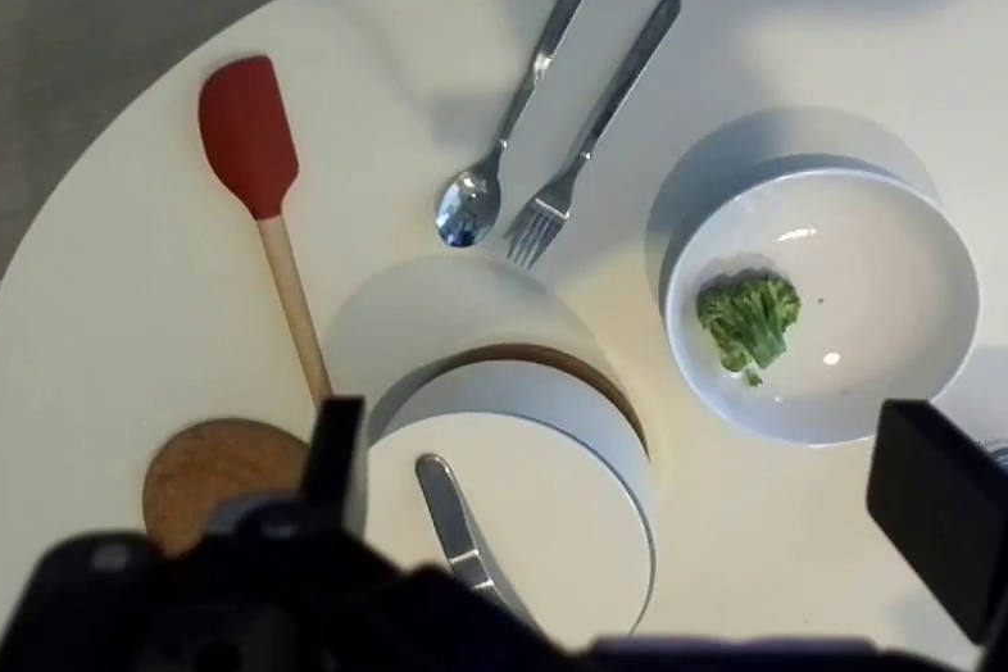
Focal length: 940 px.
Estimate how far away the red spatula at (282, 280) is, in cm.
66.8
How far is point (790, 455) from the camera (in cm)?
65.8
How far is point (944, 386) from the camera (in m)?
0.582
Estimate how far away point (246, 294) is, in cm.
69.1
